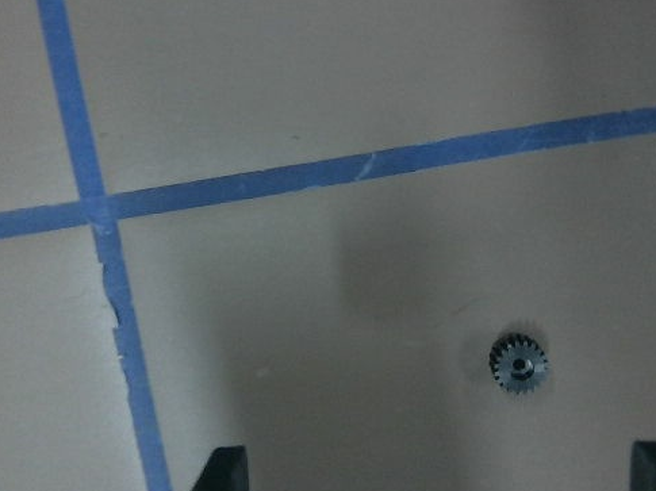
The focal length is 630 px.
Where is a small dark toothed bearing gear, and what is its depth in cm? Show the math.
Position in the image: (520, 361)
Edge pixels: (500, 337), (535, 389)
Apparent span = sqrt((535 - 500)**2 + (389 - 337)**2) = 63 px
Physical span ~ 2.4 cm
Depth = focal length * physical span / apparent span = 630 * 2.4 / 63 = 24.0 cm
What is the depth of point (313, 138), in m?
0.24
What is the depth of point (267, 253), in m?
0.24
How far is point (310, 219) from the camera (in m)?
0.24
